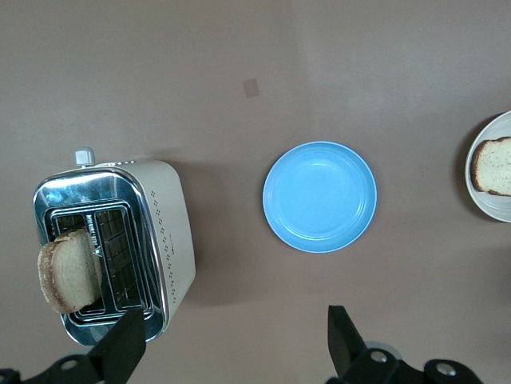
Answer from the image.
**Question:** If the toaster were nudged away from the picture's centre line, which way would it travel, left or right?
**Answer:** left

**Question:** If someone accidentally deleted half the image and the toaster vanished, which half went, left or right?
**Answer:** left

